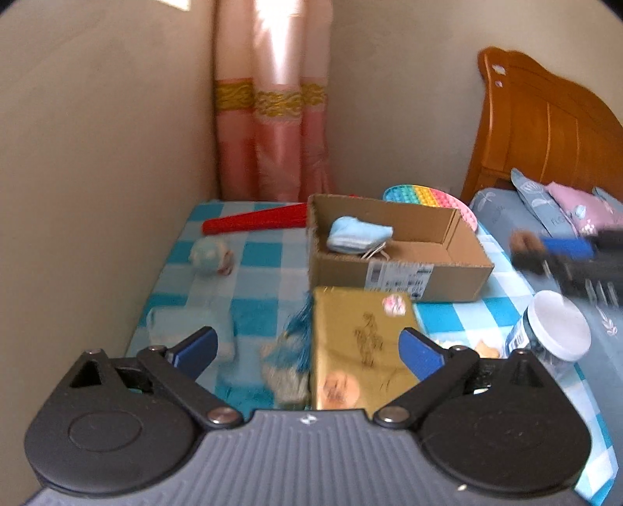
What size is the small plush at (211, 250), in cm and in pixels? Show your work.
True size ≈ 4.6 cm
Opposite edges: (210, 273), (212, 236)
Size in the image = sqrt((212 - 210)^2 + (273 - 236)^2) = 37 px
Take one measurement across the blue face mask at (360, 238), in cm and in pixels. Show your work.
True size ≈ 7.2 cm
Opposite edges: (330, 231), (382, 244)
Size in the image = sqrt((382 - 330)^2 + (244 - 231)^2) = 54 px
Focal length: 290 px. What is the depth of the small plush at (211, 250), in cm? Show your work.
Distance from the camera = focal length * true size / size in the image = 290 * 4.6 / 37 = 36.1 cm
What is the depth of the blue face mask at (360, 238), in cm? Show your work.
Distance from the camera = focal length * true size / size in the image = 290 * 7.2 / 54 = 38.7 cm
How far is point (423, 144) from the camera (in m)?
1.092
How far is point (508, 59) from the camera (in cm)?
74.2
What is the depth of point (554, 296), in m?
0.253
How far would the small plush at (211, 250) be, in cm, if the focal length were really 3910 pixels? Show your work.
Distance from the camera = focal length * true size / size in the image = 3910 * 4.6 / 37 = 486.1 cm
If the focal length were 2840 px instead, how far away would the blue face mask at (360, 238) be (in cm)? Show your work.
Distance from the camera = focal length * true size / size in the image = 2840 * 7.2 / 54 = 378.7 cm
